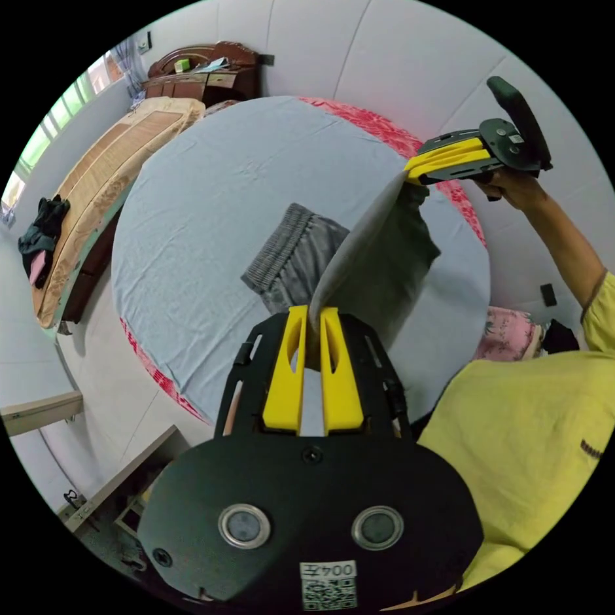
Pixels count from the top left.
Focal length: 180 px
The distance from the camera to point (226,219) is thirty-nine centimetres.
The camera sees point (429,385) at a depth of thirty-nine centimetres.
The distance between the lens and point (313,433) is thirty-five centimetres.
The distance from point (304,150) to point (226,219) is thirty-three centimetres.
